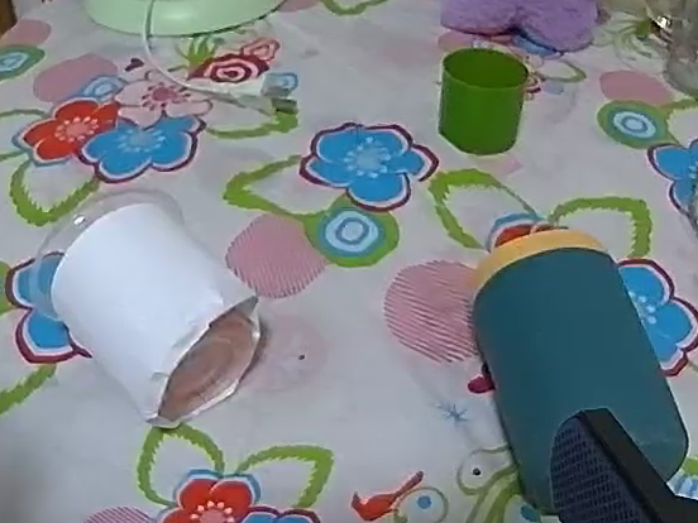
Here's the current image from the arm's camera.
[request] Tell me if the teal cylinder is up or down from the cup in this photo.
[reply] down
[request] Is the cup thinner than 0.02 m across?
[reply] no
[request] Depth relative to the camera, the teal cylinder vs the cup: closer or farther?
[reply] closer
